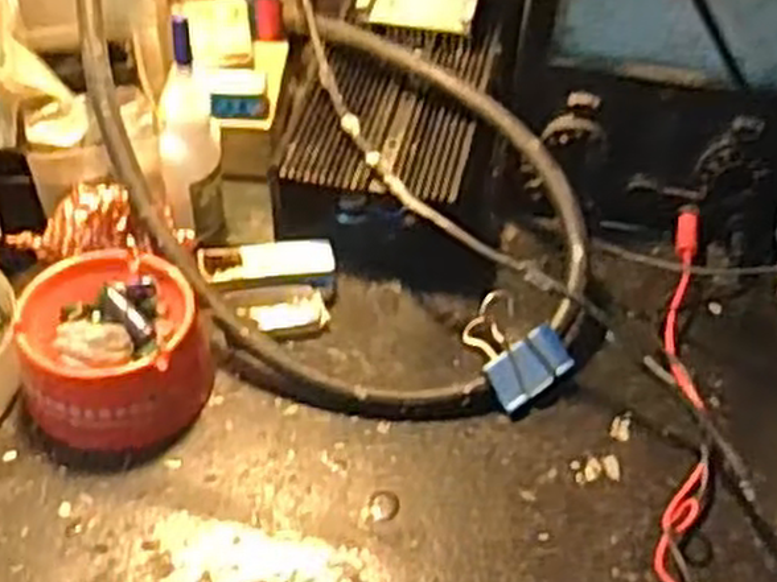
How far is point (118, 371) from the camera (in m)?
0.45
